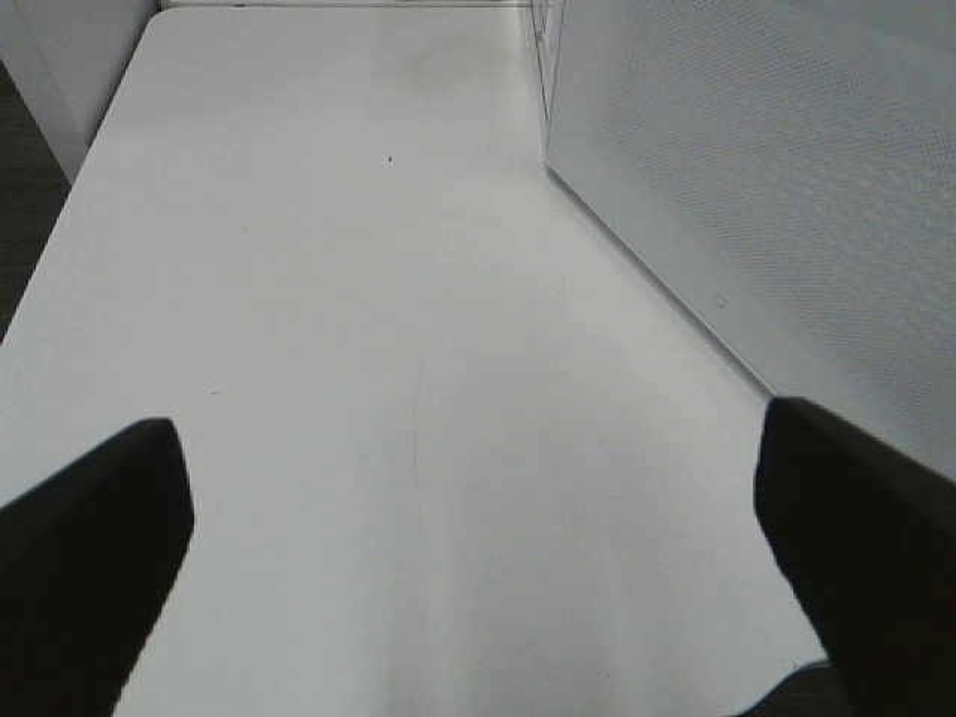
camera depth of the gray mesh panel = 13.9 inches.
